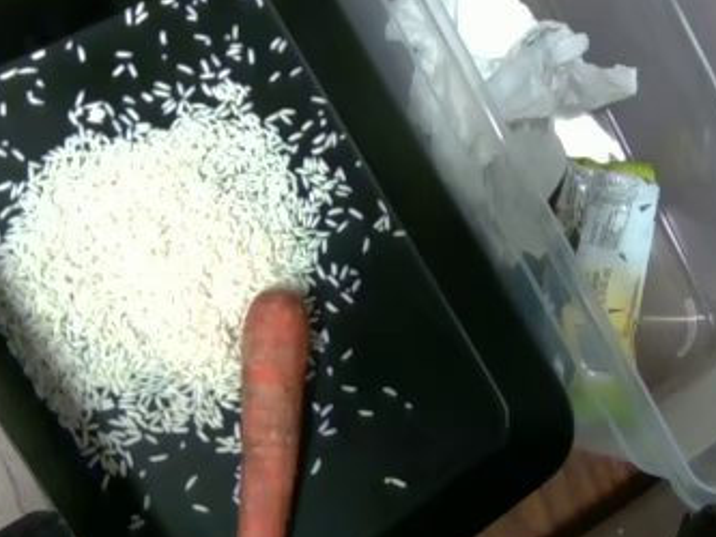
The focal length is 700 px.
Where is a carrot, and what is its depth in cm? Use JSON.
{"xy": [274, 323], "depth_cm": 27.4}
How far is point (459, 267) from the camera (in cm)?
30.6
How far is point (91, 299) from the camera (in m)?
0.28
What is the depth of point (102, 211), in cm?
28.3
